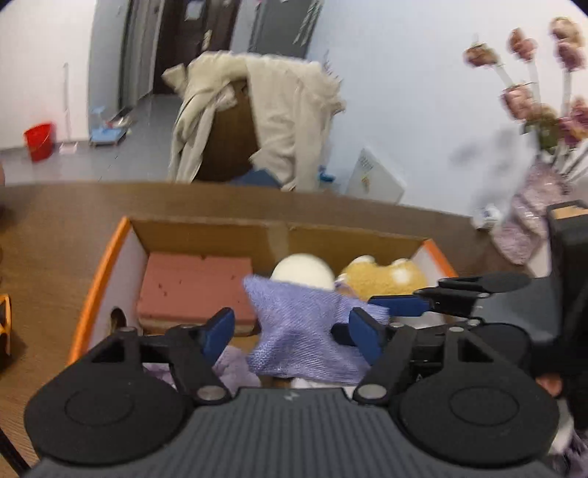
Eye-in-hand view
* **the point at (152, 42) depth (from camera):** 281.4 cm.
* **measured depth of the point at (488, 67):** 55.7 cm.
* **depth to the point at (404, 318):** 24.1 cm.
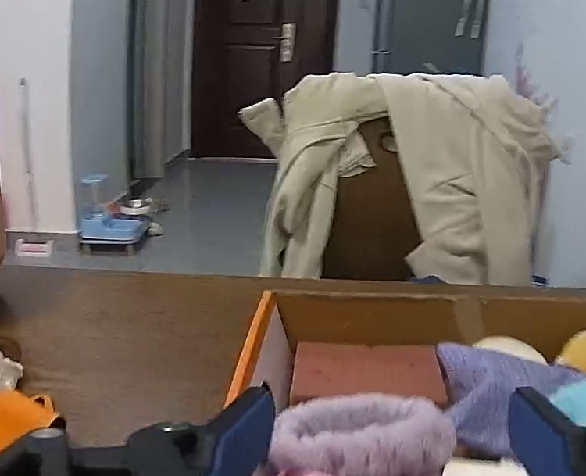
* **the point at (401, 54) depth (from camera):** 283.7 cm.
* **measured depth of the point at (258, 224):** 317.0 cm.
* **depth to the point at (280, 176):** 109.9 cm.
